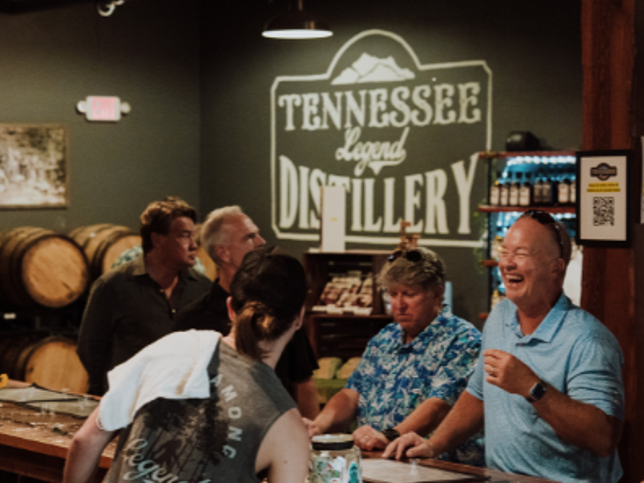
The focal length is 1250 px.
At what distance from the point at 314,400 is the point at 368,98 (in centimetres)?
631

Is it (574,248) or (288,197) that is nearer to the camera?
(574,248)

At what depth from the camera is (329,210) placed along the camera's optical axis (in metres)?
9.87

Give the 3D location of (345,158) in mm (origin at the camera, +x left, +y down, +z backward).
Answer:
(-203, -713, -10736)

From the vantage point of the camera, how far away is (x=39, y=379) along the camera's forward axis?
954 cm

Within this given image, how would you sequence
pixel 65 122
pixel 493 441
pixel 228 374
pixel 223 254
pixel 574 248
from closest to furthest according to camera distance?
1. pixel 228 374
2. pixel 493 441
3. pixel 223 254
4. pixel 574 248
5. pixel 65 122

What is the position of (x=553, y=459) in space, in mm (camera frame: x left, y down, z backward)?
(-645, 606, -3470)

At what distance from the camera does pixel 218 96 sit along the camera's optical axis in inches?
468

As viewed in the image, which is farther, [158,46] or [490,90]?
[158,46]

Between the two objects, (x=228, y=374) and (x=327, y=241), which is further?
(x=327, y=241)

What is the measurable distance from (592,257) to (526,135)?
4105 millimetres

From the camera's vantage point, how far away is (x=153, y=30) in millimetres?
11700

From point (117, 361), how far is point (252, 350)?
3.09 m

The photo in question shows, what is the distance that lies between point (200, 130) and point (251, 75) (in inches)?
34.3

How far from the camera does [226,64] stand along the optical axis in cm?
1176

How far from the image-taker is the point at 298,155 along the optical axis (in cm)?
1114

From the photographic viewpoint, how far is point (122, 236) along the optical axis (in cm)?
1026

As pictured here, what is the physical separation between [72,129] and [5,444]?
7.38m

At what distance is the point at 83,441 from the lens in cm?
266

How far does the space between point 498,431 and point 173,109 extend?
8665 millimetres

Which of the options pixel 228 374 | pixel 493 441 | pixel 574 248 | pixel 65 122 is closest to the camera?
pixel 228 374

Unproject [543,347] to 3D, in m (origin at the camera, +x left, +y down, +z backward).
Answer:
(-0.63, 0.30, -3.55)

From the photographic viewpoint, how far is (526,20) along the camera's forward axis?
9.23 meters
